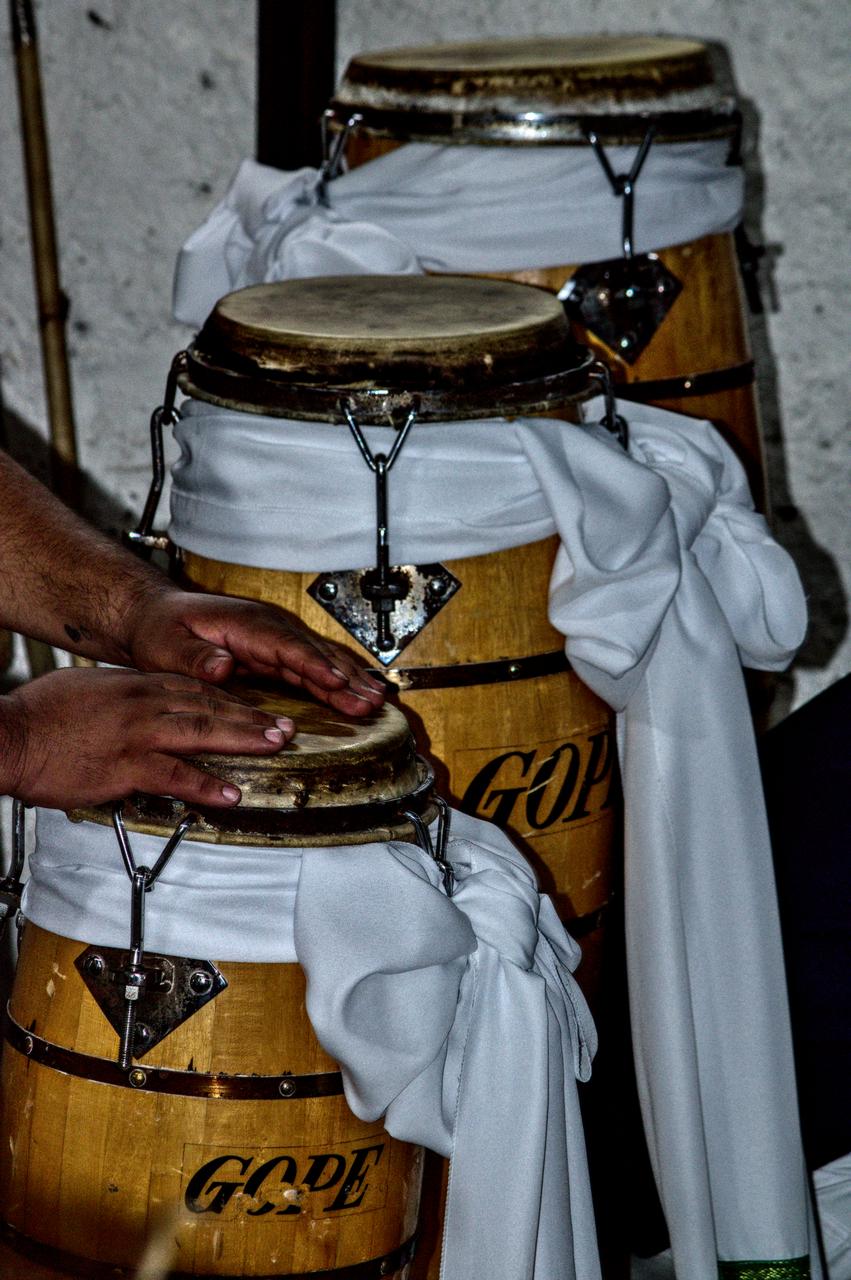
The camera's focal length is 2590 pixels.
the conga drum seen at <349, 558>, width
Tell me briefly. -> Around 0.30 m, I'd say.
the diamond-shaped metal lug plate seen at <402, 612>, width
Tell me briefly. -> Around 0.09 m, I'd say.
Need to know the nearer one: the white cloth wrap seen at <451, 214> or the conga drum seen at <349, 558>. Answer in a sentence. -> That would be the conga drum.
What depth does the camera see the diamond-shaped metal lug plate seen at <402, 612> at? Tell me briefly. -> 1.77 m, roughly.
